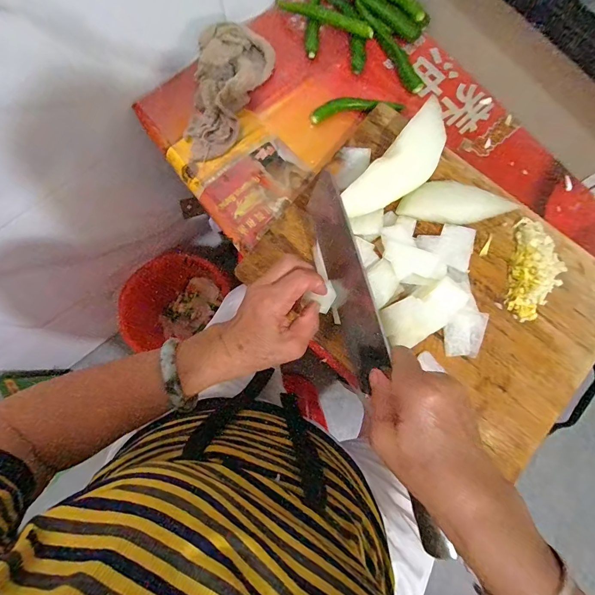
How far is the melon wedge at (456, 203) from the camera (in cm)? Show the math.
Edge pixels: (402, 198), (518, 208)
True size ≈ 13.9 cm
Size in the image = √((518 − 402)² + (208 − 198)²) = 116 px
Focal length ≈ 340 px
Distance from the camera = focal length × true size ÷ size in the image = 340 × 13.9 ÷ 116 = 40.7 cm
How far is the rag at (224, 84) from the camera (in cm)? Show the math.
Edge pixels: (232, 22), (211, 159)
True size ≈ 18.3 cm
Size in the image = √((232 − 211)² + (159 − 22)²) = 139 px
Distance from the camera = focal length × true size ÷ size in the image = 340 × 18.3 ÷ 139 = 44.8 cm
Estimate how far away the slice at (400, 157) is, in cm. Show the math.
Edge pixels: (442, 116), (348, 217)
True size ≈ 16.3 cm
Size in the image = √((442 − 348)² + (217 − 116)²) = 138 px
Distance from the camera = focal length × true size ÷ size in the image = 340 × 16.3 ÷ 138 = 40.2 cm
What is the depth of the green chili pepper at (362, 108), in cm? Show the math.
Edge pixels: (310, 119), (402, 104)
True size ≈ 12.6 cm
Size in the image = √((402 − 310)² + (119 − 104)²) = 93 px
Distance from the camera = focal length × true size ÷ size in the image = 340 × 12.6 ÷ 93 = 46.1 cm
